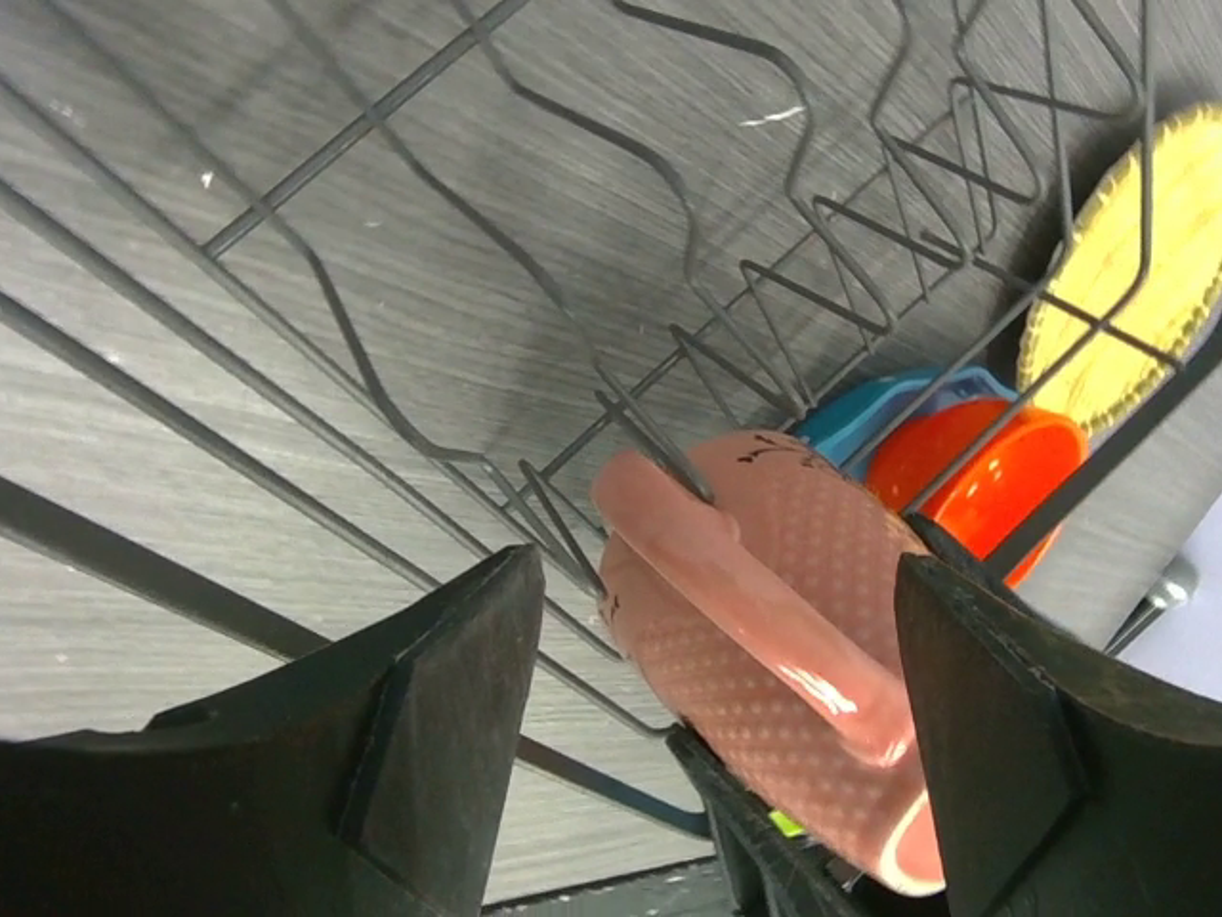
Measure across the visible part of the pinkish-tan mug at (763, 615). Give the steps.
Real size ≈ 8.8 cm
Edge pixels: (753, 431), (775, 807)
Size in pixels = √((775 − 753)² + (807 − 431)²) = 377 px
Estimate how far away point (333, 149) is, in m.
0.195
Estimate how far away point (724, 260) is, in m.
0.281
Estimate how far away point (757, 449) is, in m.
0.204
